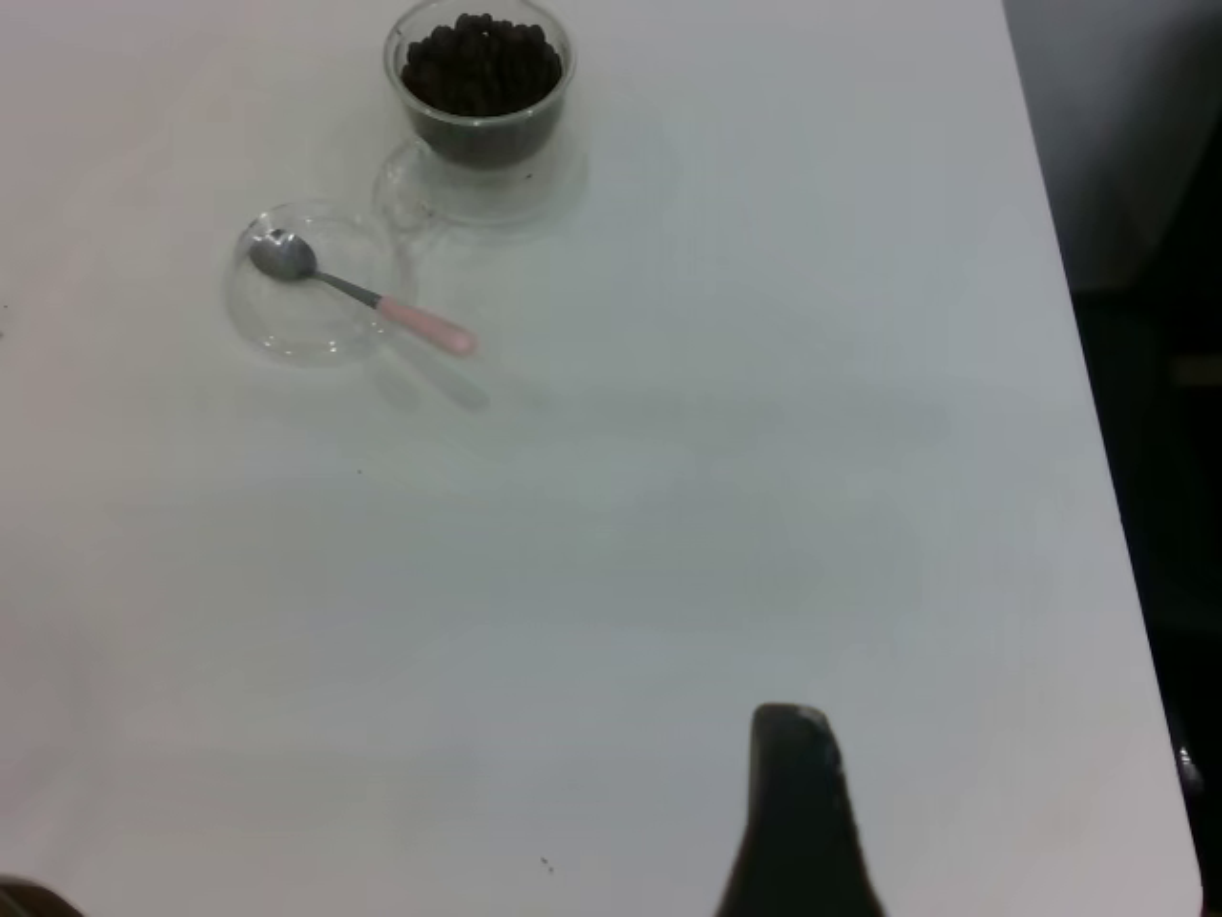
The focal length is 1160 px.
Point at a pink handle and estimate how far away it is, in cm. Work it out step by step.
Pixel: (422, 323)
Edge pixels: (378, 301), (474, 349)
Apparent size = sqrt((474 - 378)**2 + (349 - 301)**2) = 107 px
Actual size ~ 5.2 cm
Distance = focal length * actual size / apparent size = 1160 * 5.2 / 107 = 56.4 cm
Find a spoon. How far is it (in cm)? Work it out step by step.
Pixel: (281, 253)
Edge pixels: (254, 241), (472, 350)
Apparent size = sqrt((472 - 254)**2 + (350 - 241)**2) = 244 px
Actual size ~ 11.9 cm
Distance = focal length * actual size / apparent size = 1160 * 11.9 / 244 = 56.6 cm
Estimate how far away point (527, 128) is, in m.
0.533
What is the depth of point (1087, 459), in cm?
52.3
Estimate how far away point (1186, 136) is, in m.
1.005
